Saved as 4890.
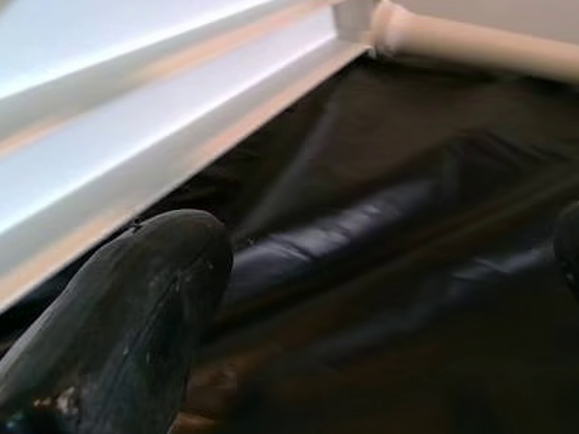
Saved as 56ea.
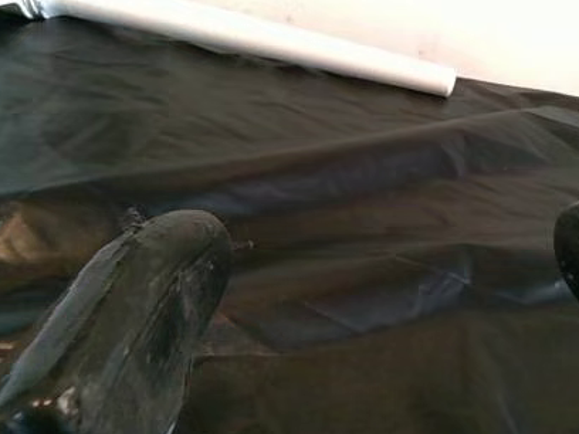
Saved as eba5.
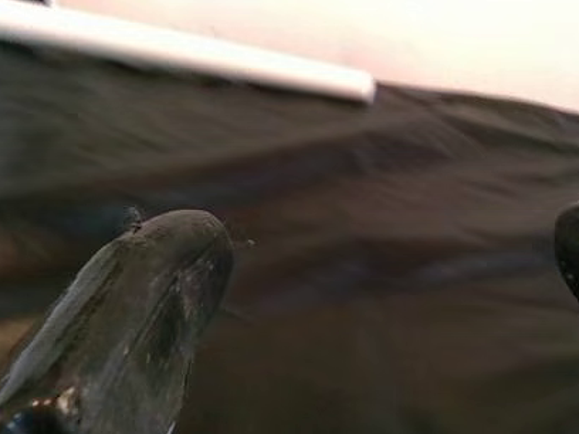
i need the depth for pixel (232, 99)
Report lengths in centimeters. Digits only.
45.1
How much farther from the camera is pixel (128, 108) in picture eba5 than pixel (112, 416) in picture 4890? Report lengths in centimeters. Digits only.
34.7
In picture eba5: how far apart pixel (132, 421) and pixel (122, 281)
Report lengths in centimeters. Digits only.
1.6
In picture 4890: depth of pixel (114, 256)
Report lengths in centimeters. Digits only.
7.9
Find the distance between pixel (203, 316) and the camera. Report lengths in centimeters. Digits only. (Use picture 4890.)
9.3
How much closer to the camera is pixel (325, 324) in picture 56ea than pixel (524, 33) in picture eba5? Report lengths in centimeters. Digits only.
36.0
